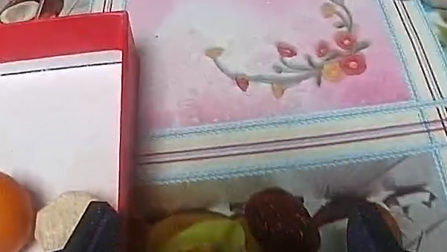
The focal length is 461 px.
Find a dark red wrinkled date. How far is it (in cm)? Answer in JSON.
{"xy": [281, 224], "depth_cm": 14.3}
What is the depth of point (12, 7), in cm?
24.2
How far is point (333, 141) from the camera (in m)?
0.170
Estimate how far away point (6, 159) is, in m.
0.170
